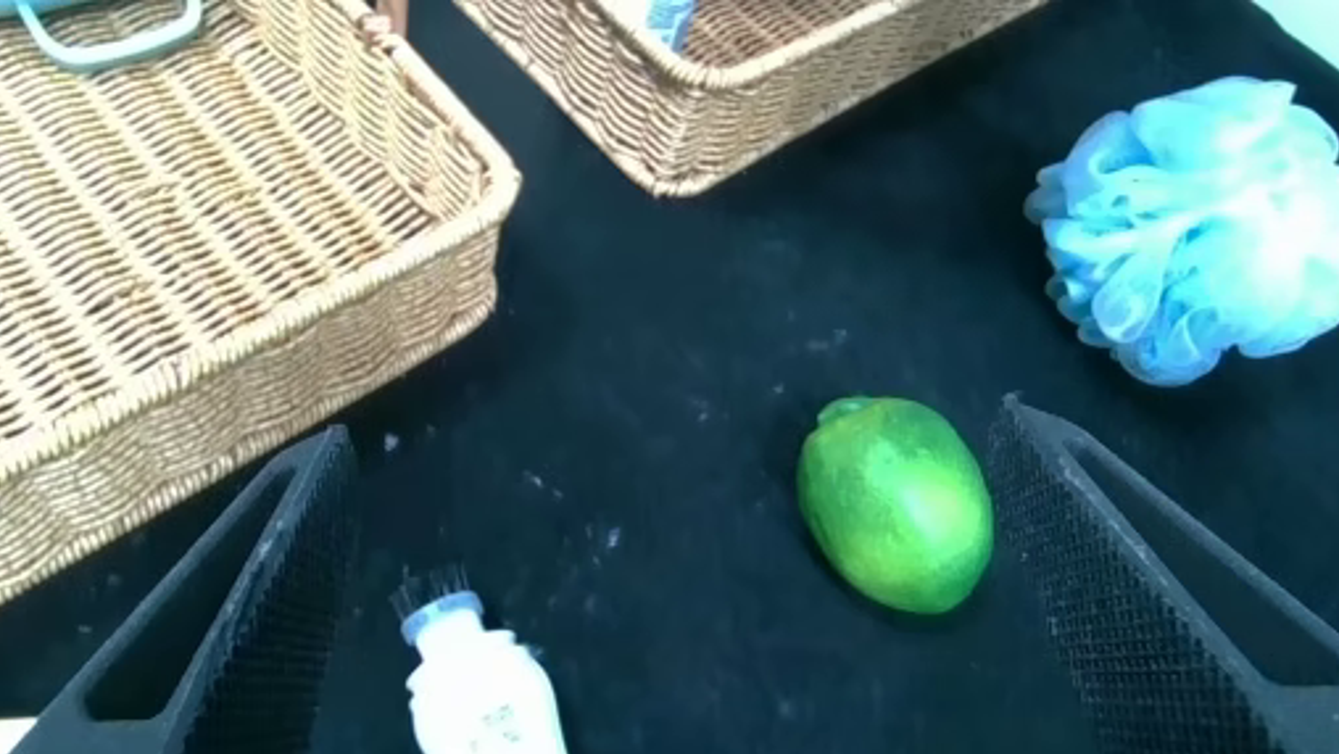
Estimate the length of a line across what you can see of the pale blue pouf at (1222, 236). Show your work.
Real size ≈ 12.1 cm
Endpoints: (1179, 93), (1260, 358)
Size in the image = √((1260 − 1179)² + (358 − 93)²) = 277 px
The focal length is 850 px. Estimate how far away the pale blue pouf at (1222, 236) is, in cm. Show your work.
Distance from the camera = focal length × real size / size in the image = 850 × 12.1 / 277 = 37.1 cm
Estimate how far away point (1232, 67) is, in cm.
56.5
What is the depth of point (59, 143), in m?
0.34
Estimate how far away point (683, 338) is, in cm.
36.9
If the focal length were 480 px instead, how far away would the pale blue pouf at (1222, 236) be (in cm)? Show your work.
Distance from the camera = focal length × real size / size in the image = 480 × 12.1 / 277 = 21.0 cm
